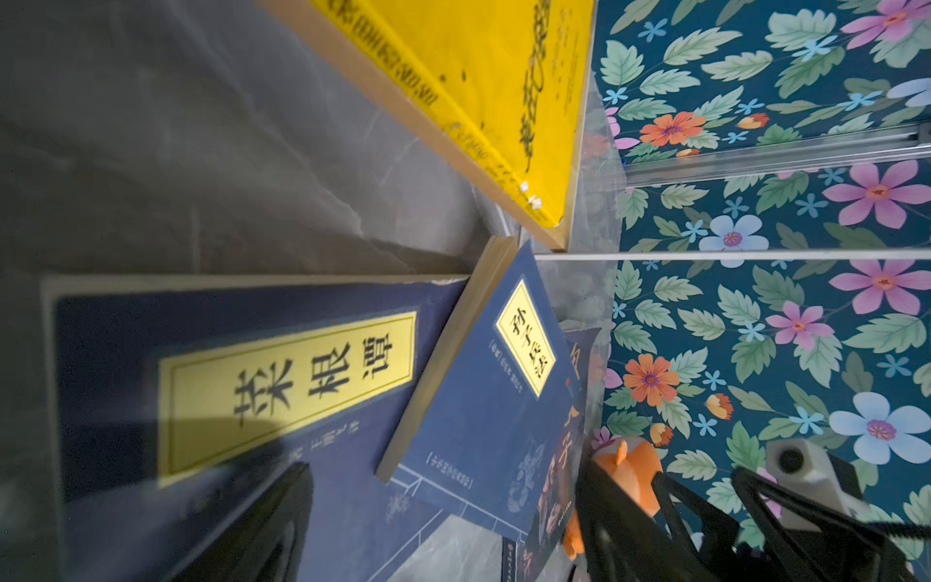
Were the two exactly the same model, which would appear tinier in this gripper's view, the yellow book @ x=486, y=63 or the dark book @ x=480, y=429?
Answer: The dark book
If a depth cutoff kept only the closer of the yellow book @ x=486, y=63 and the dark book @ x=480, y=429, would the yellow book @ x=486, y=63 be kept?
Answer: Yes
